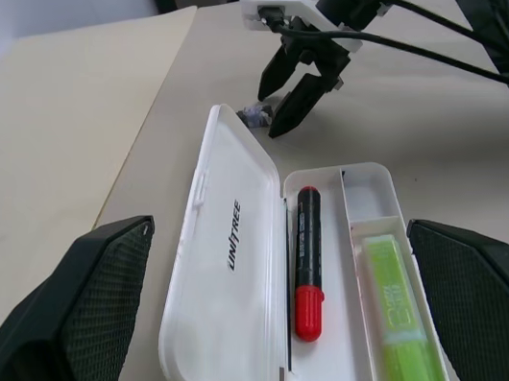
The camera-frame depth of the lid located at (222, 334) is 18 centimetres.
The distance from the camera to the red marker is 23 centimetres.
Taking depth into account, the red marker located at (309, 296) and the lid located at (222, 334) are 7 centimetres apart.
